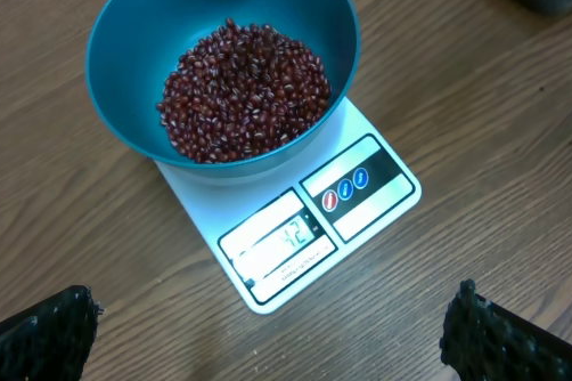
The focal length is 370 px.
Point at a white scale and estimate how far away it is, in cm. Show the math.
Location: (283, 220)
Opposite edges: (206, 242), (376, 130)
Size in pixels = √((376 - 206)² + (242 - 130)²) = 204 px
True size ≈ 15.2 cm
Depth = focal length × true size / size in pixels = 370 × 15.2 / 204 = 27.6 cm
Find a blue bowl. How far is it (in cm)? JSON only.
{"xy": [169, 6], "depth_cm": 27.2}
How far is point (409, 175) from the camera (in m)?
0.273
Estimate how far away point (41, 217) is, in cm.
30.4
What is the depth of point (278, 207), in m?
0.269
